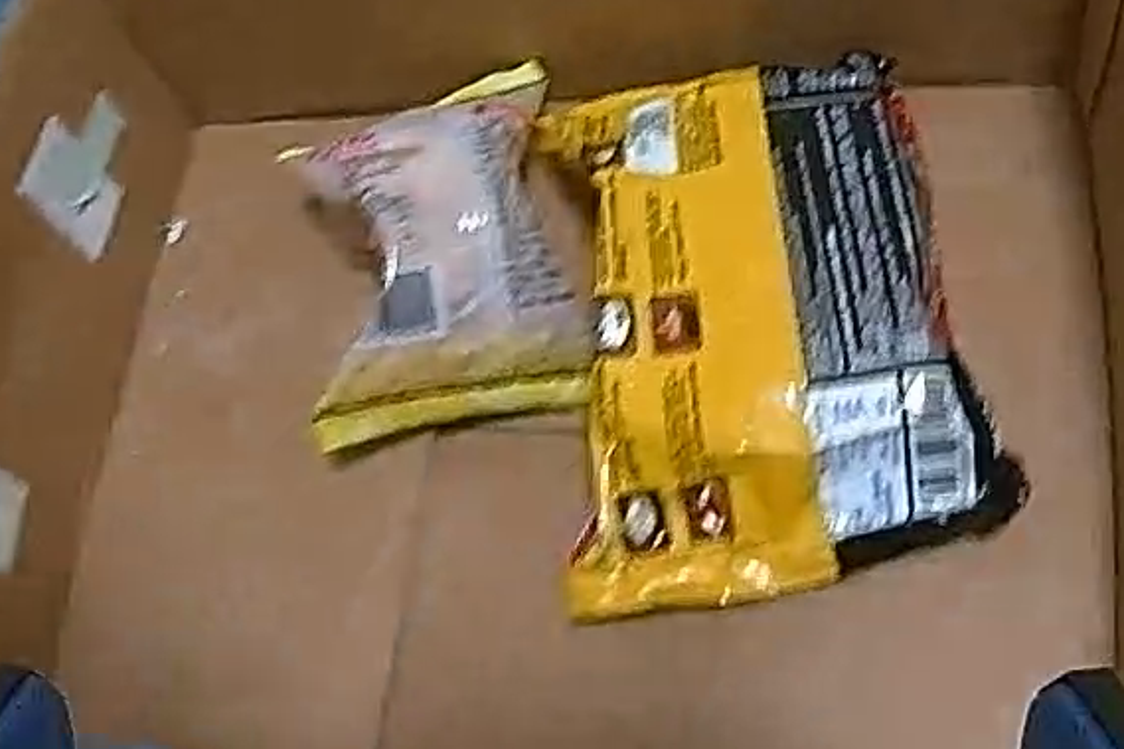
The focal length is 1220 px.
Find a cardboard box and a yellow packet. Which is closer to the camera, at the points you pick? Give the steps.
Cardboard box: at (83, 479), depth ≈ 41.9 cm
Yellow packet: at (479, 319), depth ≈ 36.2 cm
Compare the depths: 36.2 < 41.9
Answer: yellow packet
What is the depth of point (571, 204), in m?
0.391
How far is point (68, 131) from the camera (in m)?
0.419
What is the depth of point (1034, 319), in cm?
35.1
